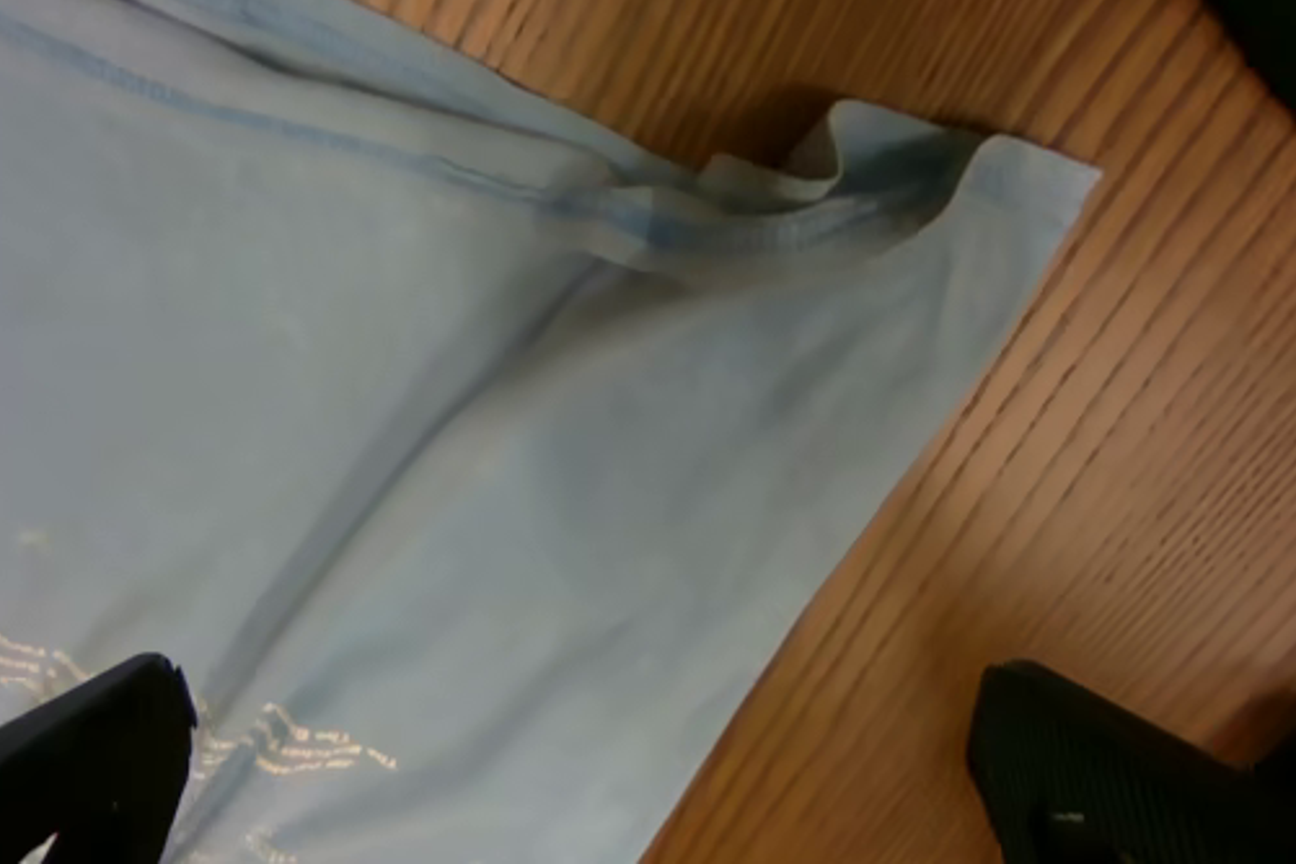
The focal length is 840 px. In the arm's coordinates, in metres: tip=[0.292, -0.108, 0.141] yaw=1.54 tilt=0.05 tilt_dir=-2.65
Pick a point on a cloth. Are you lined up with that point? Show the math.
Cloth: pixel (303, 381)
Spot straight below the gripper: (595, 318)
Offset right in the image ~ -0.085 m
Offset up in the image ~ -0.021 m
Image right, in the arm's axes = (cos(yaw), sin(yaw)) = (cos(1.54), sin(1.54)) = (0.031, 1.000)
Image up, in the arm's axes = (-sin(yaw), cos(yaw)) = (-1.000, 0.031)
Move = offset right * image right + offset up * image up = -0.085 * (0.031, 1.000) + (-0.021) * (-1.000, 0.031) = (0.018, -0.086) m
Goal = tip + move = (0.292, -0.108) + (0.018, -0.086) = (0.310, -0.194) m
Length of the move = sqrt(0.018**2 + (-0.086)**2) = 0.088 m
Lined up (within 0.02 m)? 0.088 >= 0.02, so no
